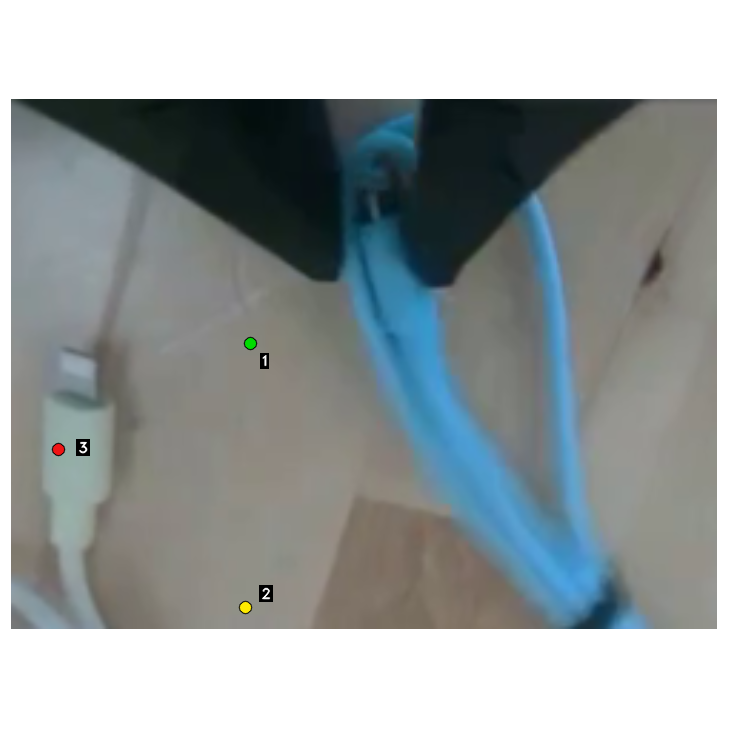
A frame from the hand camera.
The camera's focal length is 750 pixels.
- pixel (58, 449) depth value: 0.09 m
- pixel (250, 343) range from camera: 0.09 m
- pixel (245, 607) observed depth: 0.10 m
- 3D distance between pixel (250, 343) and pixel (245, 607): 0.03 m
